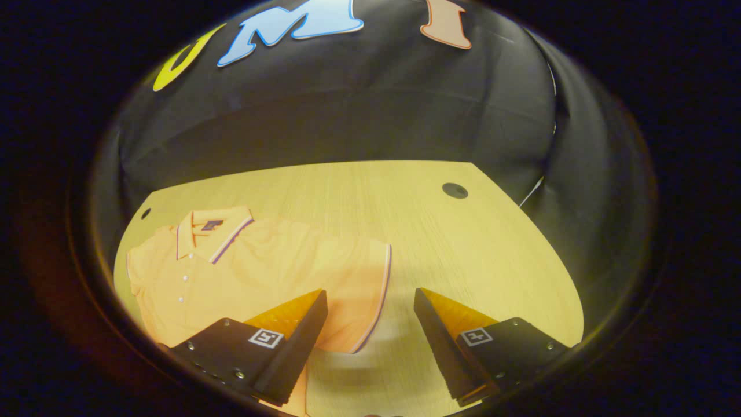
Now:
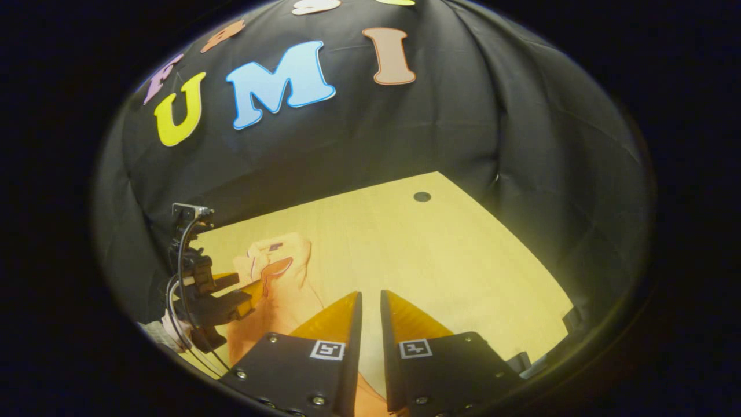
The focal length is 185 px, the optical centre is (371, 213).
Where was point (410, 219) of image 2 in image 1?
[437, 228]
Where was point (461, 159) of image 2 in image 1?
[504, 155]
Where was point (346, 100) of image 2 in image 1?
[374, 40]
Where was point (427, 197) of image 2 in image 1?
[462, 192]
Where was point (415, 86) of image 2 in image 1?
[468, 54]
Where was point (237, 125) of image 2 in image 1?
[222, 61]
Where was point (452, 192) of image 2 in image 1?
[495, 196]
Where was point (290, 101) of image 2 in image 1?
[297, 32]
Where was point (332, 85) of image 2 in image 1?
[360, 19]
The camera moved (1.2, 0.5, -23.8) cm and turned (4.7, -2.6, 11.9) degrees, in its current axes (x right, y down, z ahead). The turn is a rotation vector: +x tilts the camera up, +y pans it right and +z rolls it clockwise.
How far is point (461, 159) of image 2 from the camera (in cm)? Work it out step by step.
In image 1: (504, 155)
Lens distortion: too large to triangulate
Estimated depth ≈ 68.0 cm
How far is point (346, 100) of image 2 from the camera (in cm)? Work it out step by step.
In image 1: (374, 40)
Lens distortion: too large to triangulate
Estimated depth ≈ 52.3 cm
